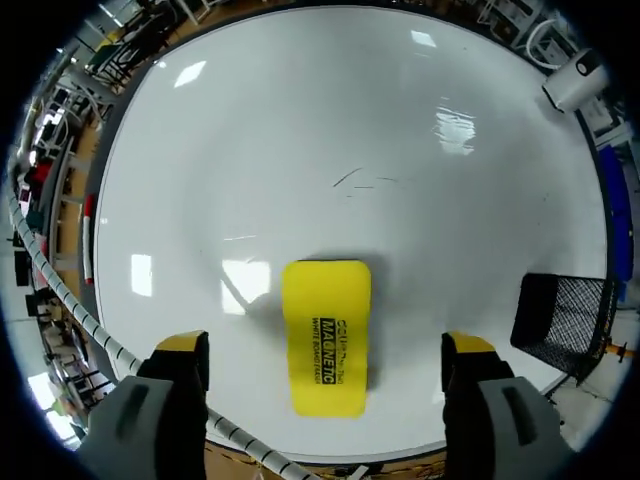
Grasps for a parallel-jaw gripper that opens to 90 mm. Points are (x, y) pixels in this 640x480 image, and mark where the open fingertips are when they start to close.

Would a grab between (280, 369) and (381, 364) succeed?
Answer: Yes

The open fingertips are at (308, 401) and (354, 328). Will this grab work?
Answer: No

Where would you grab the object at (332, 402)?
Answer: [[279, 337], [380, 336]]

